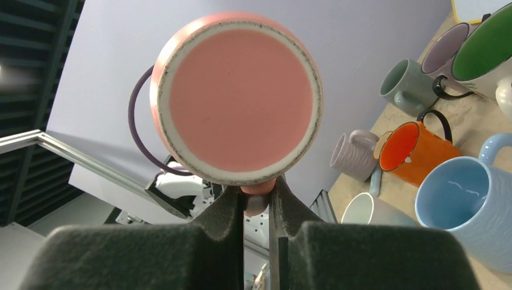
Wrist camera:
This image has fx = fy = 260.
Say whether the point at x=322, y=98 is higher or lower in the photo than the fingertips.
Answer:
Higher
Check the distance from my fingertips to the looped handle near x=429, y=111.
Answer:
Approx. 383mm
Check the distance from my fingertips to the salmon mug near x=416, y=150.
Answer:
Approx. 318mm
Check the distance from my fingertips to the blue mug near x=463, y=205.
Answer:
Approx. 297mm
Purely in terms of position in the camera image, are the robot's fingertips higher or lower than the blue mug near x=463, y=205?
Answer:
Higher
